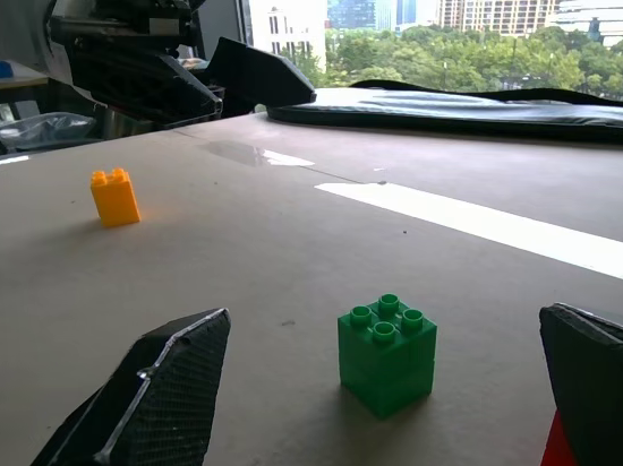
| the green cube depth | 180 millimeters |
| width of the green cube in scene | 42 millimeters |
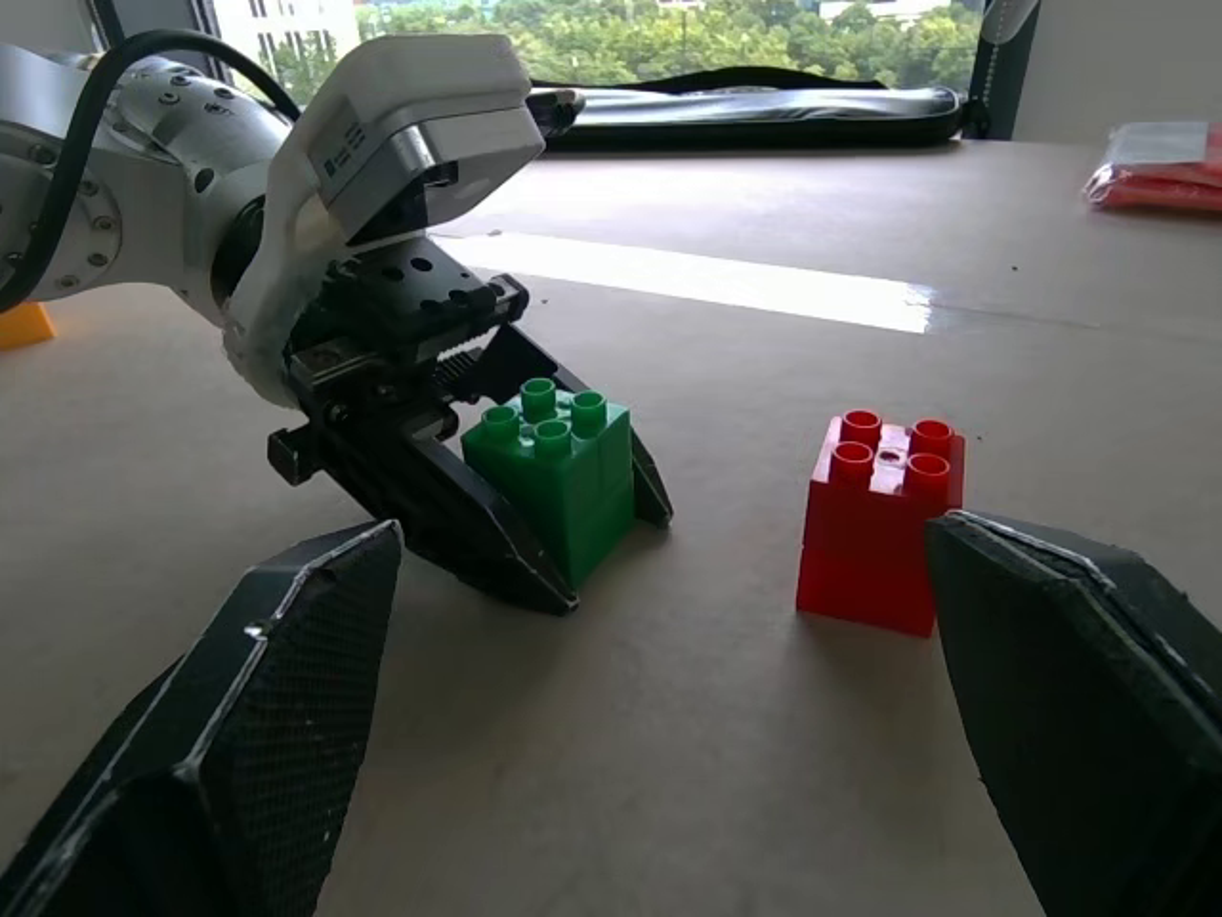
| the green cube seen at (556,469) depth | 181 millimeters |
